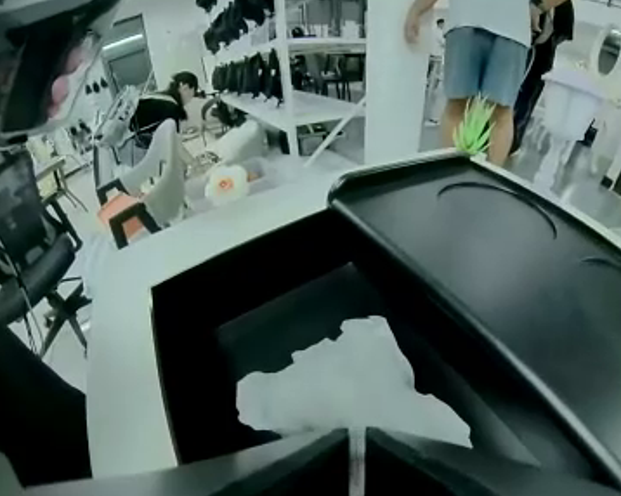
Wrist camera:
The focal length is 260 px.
Identify the one closer to the camera: the surface at x=575, y=446 or the surface at x=602, y=297.
surface at x=575, y=446
What distance is the surface at x=238, y=103 from the camera at (inches)? Number only.
73
Compute the norm of the vector from the surface at x=307, y=115 to the surface at x=542, y=389. Use inches. Number only.
64
Depth reading at the surface at x=153, y=443 (inches)? Number only.
5
So how far is the surface at x=238, y=103 from the surface at x=243, y=463 (inches)? Number only.
85
